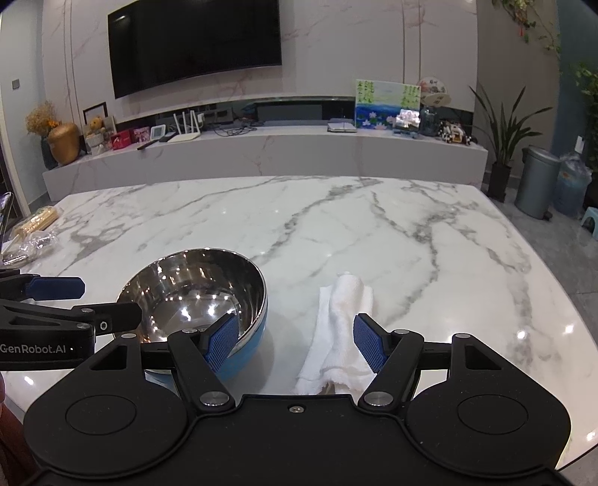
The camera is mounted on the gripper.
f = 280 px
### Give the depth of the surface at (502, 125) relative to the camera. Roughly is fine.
Roughly 115cm from the viewpoint.

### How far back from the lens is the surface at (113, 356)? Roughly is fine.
The depth is 7cm.

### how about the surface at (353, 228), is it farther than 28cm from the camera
Yes.

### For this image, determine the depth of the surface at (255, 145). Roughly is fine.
The camera is 136cm from the surface at (255, 145).

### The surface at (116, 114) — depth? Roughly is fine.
Roughly 152cm from the viewpoint.

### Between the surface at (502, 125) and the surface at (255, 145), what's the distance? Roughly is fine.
Estimated: 141cm.

